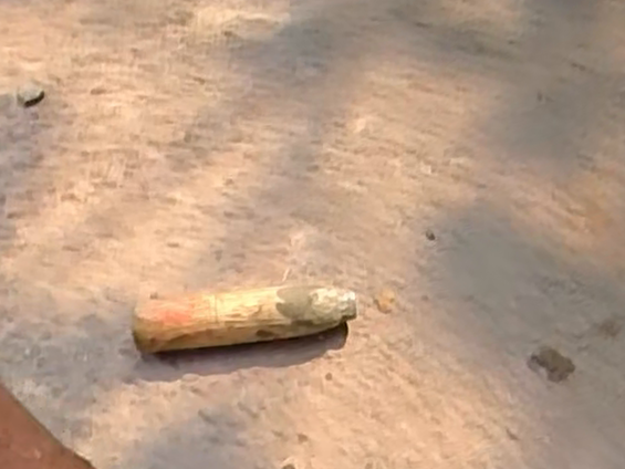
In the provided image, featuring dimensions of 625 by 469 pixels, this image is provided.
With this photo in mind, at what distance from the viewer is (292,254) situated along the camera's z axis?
58.5 centimetres

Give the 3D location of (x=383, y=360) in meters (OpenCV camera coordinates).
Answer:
(0.046, 0.082, 0.537)

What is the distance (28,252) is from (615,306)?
408mm

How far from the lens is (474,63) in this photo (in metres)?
0.706

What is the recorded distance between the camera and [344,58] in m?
0.702

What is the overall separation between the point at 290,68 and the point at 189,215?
0.545ft

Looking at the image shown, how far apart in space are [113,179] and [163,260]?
8.4 centimetres

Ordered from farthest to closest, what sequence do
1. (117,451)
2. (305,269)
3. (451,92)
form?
(451,92)
(305,269)
(117,451)

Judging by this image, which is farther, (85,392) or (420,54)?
(420,54)

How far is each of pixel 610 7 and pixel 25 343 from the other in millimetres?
574

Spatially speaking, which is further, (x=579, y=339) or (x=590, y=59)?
(x=590, y=59)

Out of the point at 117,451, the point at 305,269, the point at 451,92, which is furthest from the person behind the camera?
the point at 451,92

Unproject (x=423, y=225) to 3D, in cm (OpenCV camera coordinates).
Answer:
(8.0, -0.7, 60.1)

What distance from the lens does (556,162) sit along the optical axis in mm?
640

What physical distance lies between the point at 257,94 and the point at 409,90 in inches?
4.97

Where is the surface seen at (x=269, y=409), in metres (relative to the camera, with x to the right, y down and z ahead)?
(-0.027, 0.109, 0.519)

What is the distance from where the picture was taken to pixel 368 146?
64.2 cm

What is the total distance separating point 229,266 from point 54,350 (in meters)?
0.127

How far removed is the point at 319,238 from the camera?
1.946ft

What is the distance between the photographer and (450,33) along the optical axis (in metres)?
0.726

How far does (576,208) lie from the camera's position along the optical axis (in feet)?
2.002

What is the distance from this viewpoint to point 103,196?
2.022 ft

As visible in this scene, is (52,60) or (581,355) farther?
(52,60)
